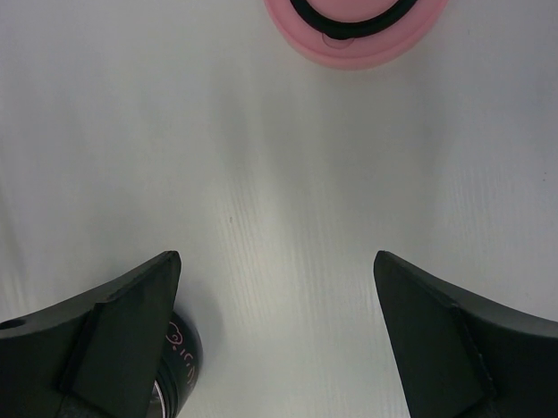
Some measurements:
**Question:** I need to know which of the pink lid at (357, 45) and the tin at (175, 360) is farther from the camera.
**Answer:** The tin

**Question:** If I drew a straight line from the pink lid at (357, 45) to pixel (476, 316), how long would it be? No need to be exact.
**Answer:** ~19cm

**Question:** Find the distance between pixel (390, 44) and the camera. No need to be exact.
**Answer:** ~22cm

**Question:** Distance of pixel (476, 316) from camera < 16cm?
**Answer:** Yes

